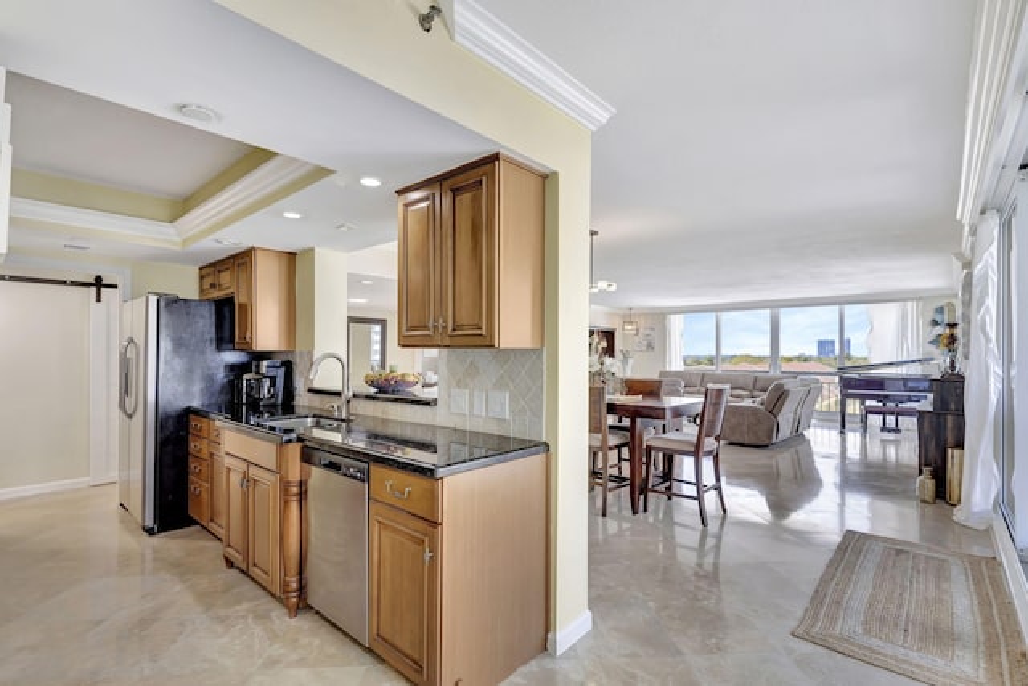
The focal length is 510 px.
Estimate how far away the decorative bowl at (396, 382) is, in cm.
331.4
